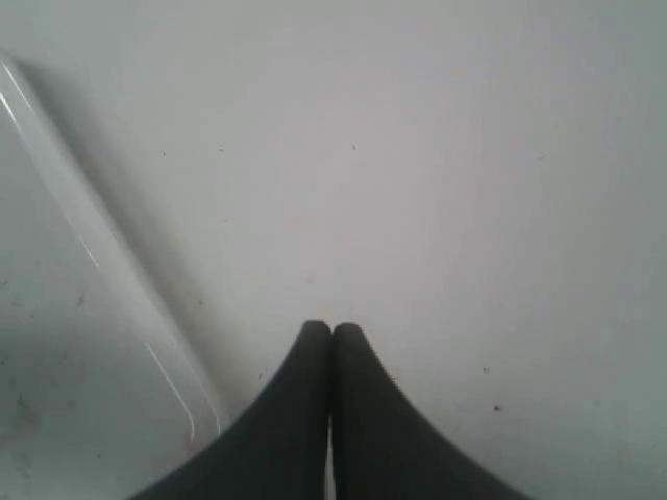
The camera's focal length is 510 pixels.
Query: How far is pixel 273,161 from me, looking through this camera (cm)?
Result: 28.1 centimeters.
Query: What is the depth value of pixel 216,157 (cm)?
Result: 27.8 centimeters.
Query: depth from camera for pixel 191,295
Use cm.
Result: 25.7 centimeters.
Query: What's the range from the camera to pixel 454,183 (cm)?
Result: 29.1 centimeters.
Query: So how far away from us is pixel 98,217 in this picture (cm)?
Result: 25.5 centimeters.
Query: How do pixel 373,61 and pixel 189,272 compare, which is closer to the camera?
Result: Pixel 189,272.
Query: What's the as-the-crow-flies distance from pixel 273,161 to pixel 216,157 (cm)?
Result: 3.1 centimeters.
